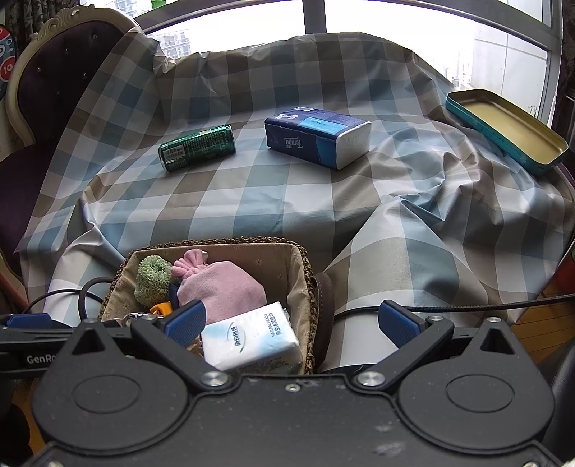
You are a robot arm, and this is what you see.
In this image, pixel (426, 103) is behind pixel (322, 200) by roughly 21 cm.
From the camera's viewpoint, the farther of pixel (237, 319) and pixel (367, 260) is pixel (367, 260).
Looking through the camera, pixel (354, 237) is about 30 cm away.
Pixel (237, 319) lies at a distance from pixel (88, 101) of about 73 cm.
Measured from the camera, pixel (88, 101) is 50 cm away.
Seen from the camera, pixel (297, 296) lies at a depth of 26 cm.
